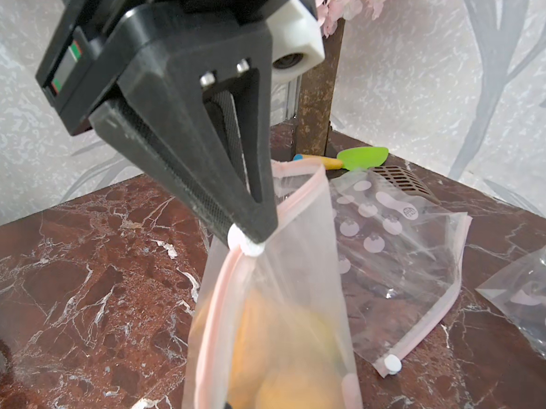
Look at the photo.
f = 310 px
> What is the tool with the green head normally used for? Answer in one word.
Cooking
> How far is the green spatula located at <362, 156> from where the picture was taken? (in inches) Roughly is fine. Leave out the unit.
25
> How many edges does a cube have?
12 edges
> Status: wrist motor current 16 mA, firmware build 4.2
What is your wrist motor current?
16 mA
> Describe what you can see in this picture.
A black gripper holds the white zip slider of a translucent bag with yellow-orange contents, on a reddish-brown marbled surface with other clear bags and a green-headed utensil behind it.
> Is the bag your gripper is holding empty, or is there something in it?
Something is in it
